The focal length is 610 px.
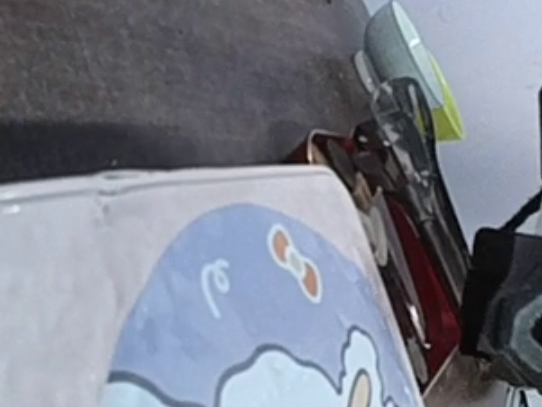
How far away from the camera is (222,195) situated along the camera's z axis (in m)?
0.146

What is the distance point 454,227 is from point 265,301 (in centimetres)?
33.3

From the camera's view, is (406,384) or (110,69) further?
(110,69)

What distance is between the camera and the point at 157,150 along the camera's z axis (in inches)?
9.27

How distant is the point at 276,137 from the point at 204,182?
0.666ft

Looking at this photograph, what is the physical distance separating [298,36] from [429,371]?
25.7 centimetres

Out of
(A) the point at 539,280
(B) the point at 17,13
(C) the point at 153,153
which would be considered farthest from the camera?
(C) the point at 153,153

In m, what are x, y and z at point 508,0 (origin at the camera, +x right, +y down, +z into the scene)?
(0.310, -0.264, 0.722)

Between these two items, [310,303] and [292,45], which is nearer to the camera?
[310,303]

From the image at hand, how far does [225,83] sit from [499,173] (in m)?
0.539

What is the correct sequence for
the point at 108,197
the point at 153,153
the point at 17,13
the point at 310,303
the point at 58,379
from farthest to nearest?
1. the point at 153,153
2. the point at 17,13
3. the point at 310,303
4. the point at 108,197
5. the point at 58,379

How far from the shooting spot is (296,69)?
1.355ft

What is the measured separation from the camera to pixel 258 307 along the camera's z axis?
5.48 inches

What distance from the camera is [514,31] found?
722 mm

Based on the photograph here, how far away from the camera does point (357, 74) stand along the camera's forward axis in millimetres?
554

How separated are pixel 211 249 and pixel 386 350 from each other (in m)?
0.088

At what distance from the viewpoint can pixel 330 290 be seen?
0.176 meters

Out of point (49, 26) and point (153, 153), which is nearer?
point (49, 26)

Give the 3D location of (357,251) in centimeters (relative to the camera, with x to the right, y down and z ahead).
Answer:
(3.0, 1.6, 20.8)

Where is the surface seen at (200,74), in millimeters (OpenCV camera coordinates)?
(-34, -63, 291)

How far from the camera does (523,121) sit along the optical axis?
0.727 metres

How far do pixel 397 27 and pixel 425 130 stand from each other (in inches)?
4.64

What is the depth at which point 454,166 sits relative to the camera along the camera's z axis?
0.770 metres
